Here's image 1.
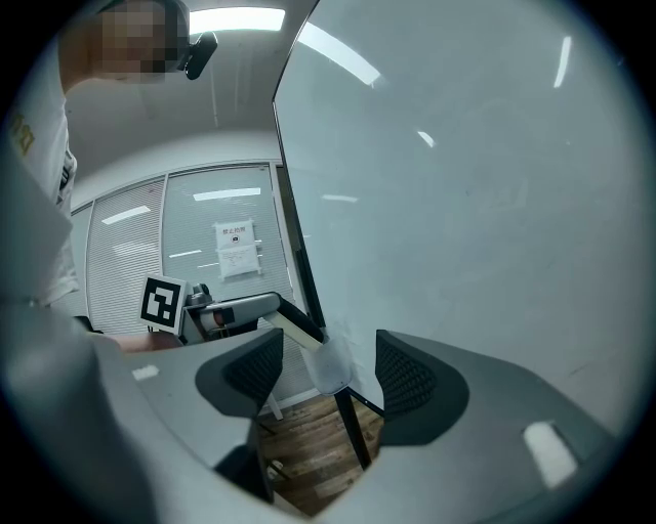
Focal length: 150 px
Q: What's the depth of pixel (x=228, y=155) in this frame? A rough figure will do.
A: 1271 mm.
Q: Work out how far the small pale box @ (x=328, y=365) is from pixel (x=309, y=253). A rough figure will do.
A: 206 mm.
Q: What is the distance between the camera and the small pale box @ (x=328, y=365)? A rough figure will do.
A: 216 mm.
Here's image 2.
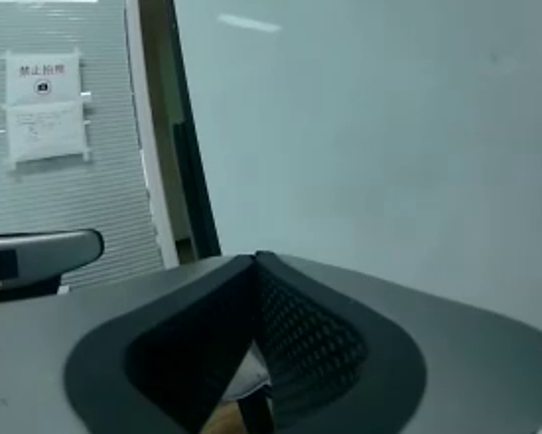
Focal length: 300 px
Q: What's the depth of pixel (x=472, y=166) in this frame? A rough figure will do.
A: 123 mm.
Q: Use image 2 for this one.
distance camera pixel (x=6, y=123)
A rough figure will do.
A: 903 mm.
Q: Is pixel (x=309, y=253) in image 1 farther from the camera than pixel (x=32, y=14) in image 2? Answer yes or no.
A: No.
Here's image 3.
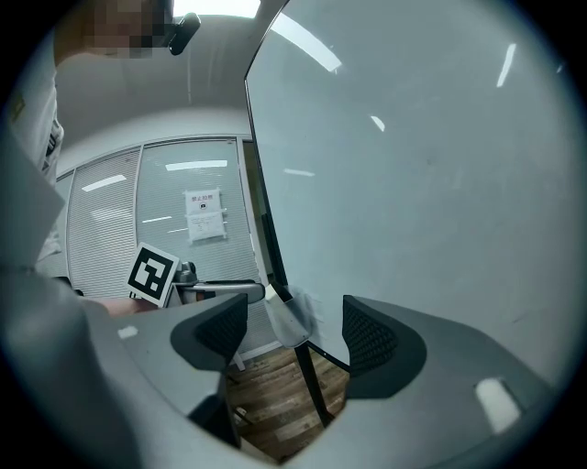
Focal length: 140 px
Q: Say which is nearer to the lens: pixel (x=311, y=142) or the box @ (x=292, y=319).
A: Pixel (x=311, y=142).
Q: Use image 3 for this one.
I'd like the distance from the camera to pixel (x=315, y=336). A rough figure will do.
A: 245 mm.
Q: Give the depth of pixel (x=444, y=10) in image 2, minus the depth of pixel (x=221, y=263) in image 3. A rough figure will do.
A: -1043 mm.
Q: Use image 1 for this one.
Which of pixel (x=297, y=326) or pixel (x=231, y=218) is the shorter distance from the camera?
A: Pixel (x=297, y=326).
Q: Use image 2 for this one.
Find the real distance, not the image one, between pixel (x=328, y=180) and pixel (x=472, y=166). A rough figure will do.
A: 88 mm.
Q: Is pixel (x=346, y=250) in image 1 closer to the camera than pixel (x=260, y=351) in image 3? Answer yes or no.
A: Yes.
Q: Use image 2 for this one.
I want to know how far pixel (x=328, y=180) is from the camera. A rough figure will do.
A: 191 mm.
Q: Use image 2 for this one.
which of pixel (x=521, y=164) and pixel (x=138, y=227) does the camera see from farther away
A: Pixel (x=138, y=227).
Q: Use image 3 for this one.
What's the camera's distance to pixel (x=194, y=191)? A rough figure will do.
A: 1102 mm.
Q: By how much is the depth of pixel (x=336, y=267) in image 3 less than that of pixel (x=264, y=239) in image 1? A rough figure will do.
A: 1122 mm.
